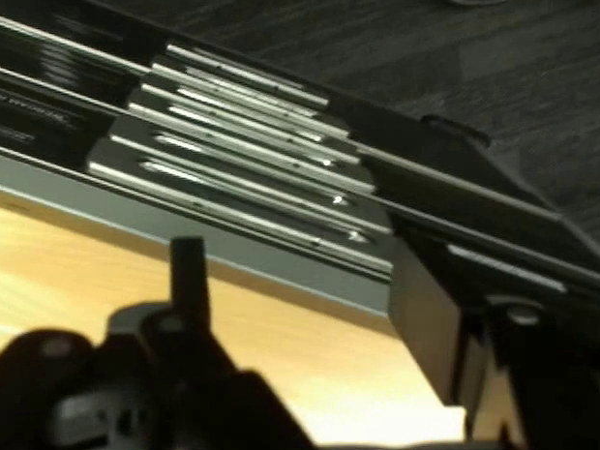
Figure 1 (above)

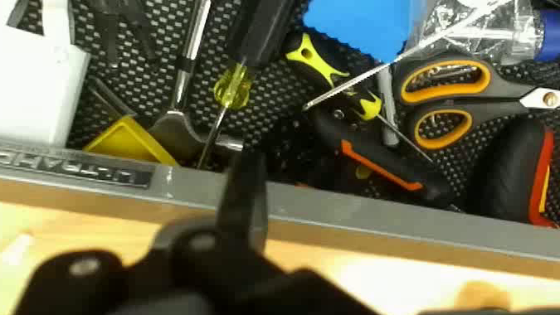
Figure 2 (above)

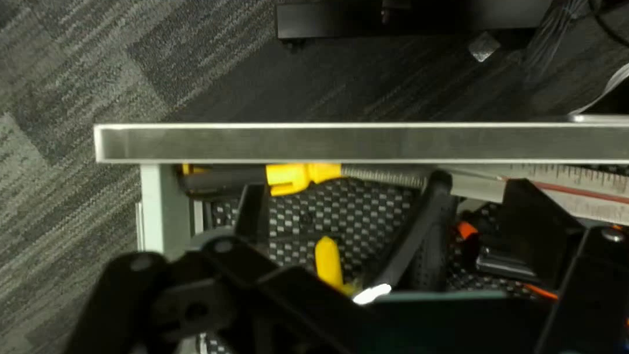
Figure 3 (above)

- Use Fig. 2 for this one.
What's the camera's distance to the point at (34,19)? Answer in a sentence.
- Relative to the camera, the point at (34,19) sits at a depth of 16 in.
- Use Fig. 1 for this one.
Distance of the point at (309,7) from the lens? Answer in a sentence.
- In camera coordinates, the point at (309,7) has a depth of 46 in.
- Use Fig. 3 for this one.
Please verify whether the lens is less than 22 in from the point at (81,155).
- Nope
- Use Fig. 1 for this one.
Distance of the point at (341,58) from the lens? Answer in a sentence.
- The point at (341,58) is at a depth of 47 in.
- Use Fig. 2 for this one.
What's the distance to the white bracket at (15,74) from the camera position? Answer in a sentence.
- The depth of the white bracket at (15,74) is 15 in.
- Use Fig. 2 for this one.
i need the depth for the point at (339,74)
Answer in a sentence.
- The camera is separated from the point at (339,74) by 17 in.
